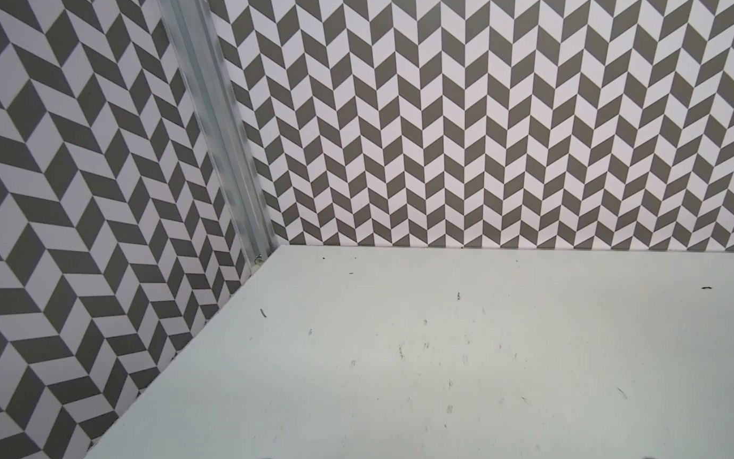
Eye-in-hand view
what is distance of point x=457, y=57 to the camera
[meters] 0.395 meters.
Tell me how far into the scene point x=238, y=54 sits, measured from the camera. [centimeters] 45.4 centimeters.
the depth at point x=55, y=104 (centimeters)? 32.3 centimeters.
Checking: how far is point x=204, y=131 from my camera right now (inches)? 17.9 inches.
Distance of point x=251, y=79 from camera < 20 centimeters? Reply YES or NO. NO.
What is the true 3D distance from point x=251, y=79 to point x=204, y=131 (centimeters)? 7.7 centimeters.
